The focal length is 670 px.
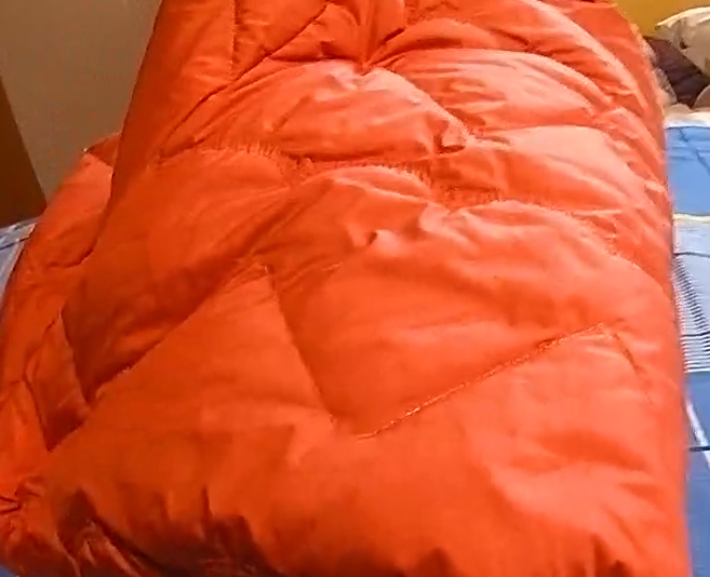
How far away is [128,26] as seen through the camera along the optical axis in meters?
1.47

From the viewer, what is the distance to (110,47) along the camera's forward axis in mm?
1507

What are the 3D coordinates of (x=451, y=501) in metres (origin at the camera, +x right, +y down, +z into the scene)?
(0.021, 0.047, 0.142)

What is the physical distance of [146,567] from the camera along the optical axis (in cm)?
18.2

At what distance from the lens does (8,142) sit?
153.1cm

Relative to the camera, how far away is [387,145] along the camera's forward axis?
0.24 m

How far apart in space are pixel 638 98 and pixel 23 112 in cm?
171.2

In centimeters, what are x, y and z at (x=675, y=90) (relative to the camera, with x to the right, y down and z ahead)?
(47.0, -32.2, 90.7)

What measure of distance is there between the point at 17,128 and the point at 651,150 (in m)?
1.71

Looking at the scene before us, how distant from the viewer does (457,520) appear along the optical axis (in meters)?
0.14

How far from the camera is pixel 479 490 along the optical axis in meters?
0.14

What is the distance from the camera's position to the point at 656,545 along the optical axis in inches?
5.30

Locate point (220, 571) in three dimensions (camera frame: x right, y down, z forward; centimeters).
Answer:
(-3.9, 7.4, 16.7)

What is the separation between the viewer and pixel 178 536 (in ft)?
0.55
